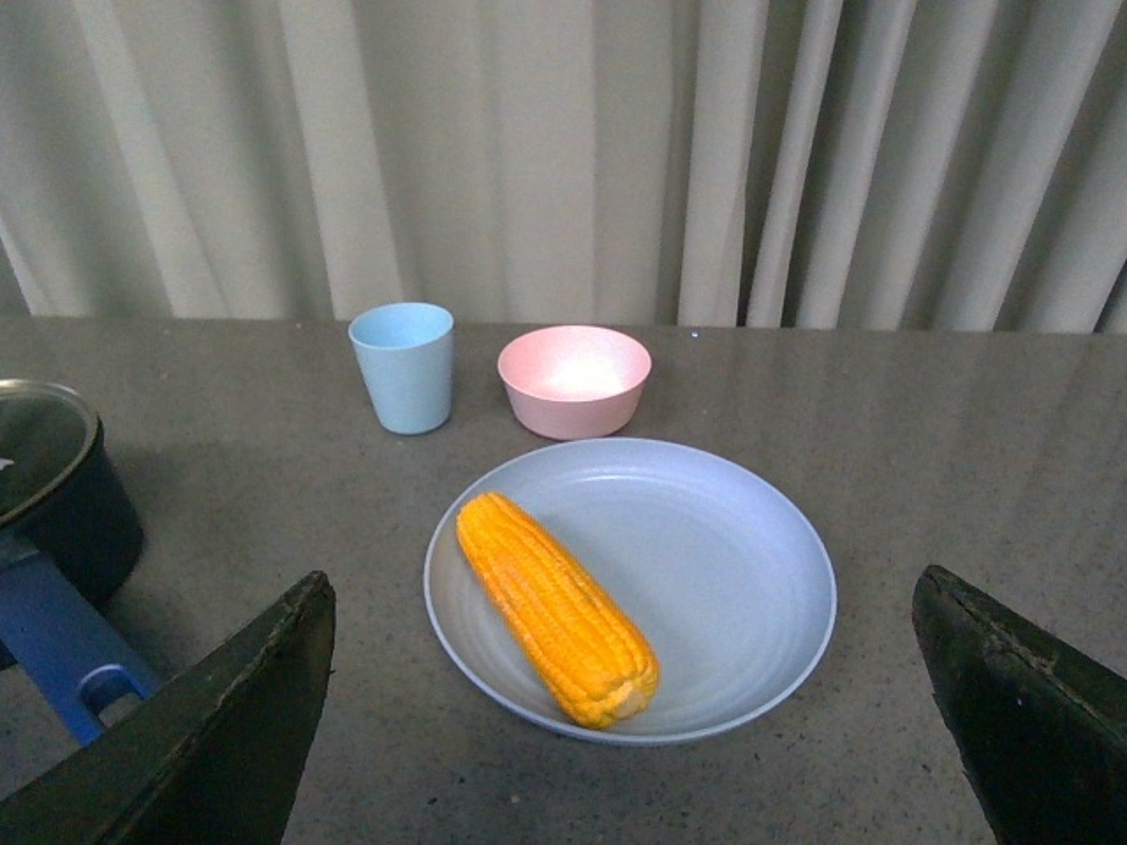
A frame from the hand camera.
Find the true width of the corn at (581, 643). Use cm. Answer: 4.7
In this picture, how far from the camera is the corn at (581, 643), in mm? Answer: 322
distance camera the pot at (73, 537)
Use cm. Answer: 37.3
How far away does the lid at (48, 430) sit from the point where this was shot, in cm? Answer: 43.2
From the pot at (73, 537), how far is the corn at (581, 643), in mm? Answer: 280
